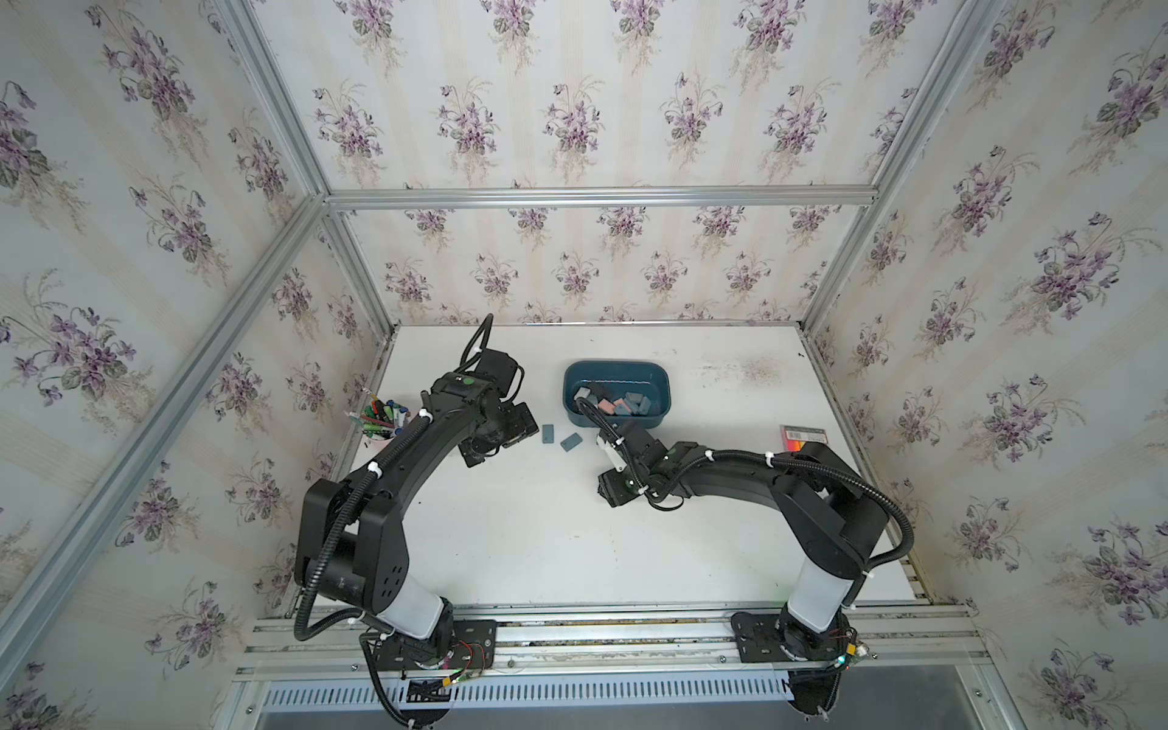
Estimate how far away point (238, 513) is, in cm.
73.7
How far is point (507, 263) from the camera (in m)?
1.12
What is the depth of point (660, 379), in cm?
104.0
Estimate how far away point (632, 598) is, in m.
0.79
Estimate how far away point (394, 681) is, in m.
0.71
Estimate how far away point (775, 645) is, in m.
0.73
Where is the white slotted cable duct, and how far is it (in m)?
(288, 697), 0.694 m
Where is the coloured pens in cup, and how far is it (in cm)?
(376, 417), 89.8 cm
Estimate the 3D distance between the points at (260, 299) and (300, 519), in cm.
47.0
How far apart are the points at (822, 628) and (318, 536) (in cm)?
64.6
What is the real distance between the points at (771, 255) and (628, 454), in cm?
69.4
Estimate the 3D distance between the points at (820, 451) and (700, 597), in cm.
42.1
